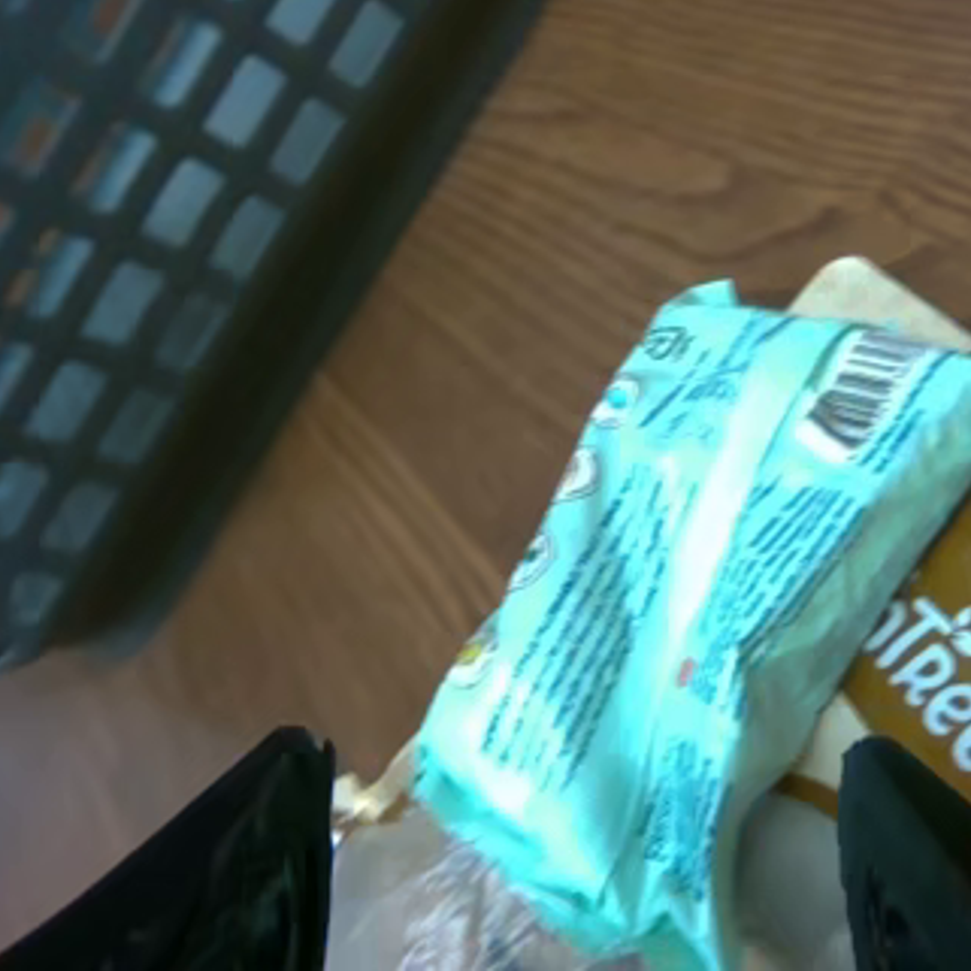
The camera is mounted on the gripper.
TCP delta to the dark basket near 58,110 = 15.2cm left, 3.8cm up, 20.4cm forward
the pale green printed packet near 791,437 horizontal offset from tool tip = 3.0cm right
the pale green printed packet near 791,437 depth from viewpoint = 16.9cm
